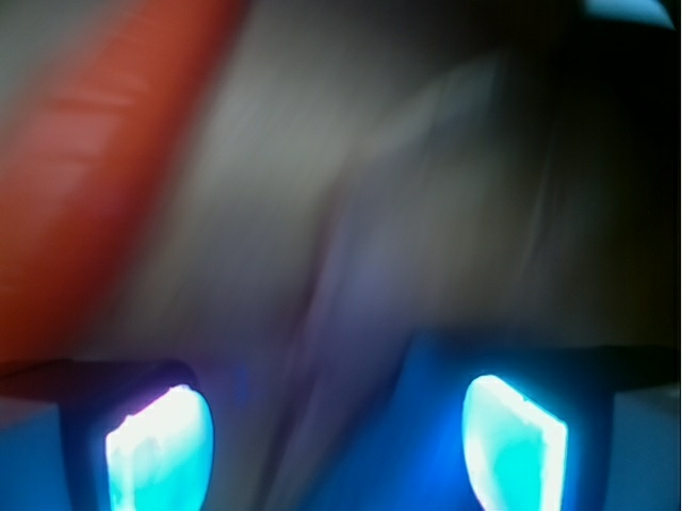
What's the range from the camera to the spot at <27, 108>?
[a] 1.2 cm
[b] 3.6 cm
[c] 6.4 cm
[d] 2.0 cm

c

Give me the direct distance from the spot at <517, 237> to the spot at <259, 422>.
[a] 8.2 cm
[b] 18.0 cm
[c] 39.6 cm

a

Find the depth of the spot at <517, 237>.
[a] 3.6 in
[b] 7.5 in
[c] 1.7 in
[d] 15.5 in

a

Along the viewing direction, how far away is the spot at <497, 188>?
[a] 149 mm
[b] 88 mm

b

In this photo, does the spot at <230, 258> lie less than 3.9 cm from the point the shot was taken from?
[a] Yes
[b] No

b

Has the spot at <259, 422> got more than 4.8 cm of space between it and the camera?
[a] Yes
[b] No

a

